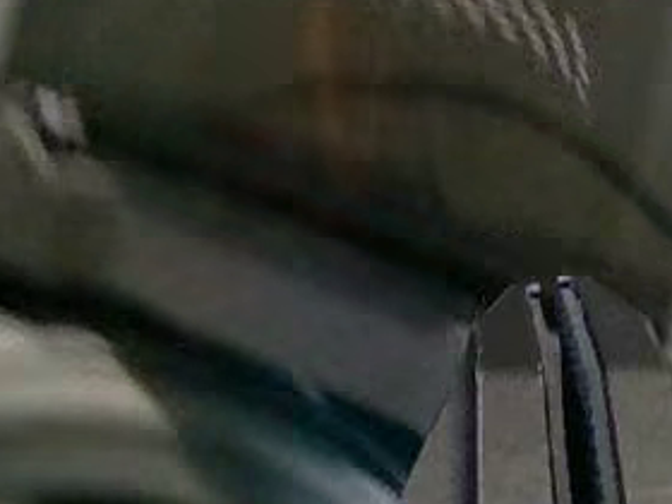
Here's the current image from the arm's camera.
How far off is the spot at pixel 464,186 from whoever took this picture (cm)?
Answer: 50.4 cm
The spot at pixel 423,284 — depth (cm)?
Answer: 50.5 cm
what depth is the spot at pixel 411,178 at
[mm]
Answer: 518 mm
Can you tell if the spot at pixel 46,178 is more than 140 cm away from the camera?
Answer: no
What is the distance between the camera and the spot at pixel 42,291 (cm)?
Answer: 58.6 cm
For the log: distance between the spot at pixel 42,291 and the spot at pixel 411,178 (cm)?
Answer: 22.8 cm
